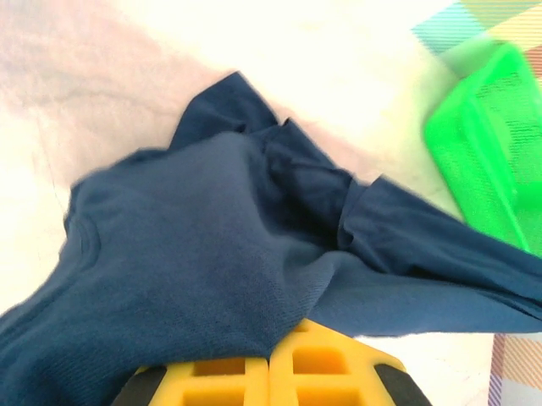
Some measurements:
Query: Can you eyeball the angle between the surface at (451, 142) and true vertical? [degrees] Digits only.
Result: 20
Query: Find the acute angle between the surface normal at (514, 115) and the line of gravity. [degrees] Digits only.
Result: 89
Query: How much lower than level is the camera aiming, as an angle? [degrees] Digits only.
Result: 58
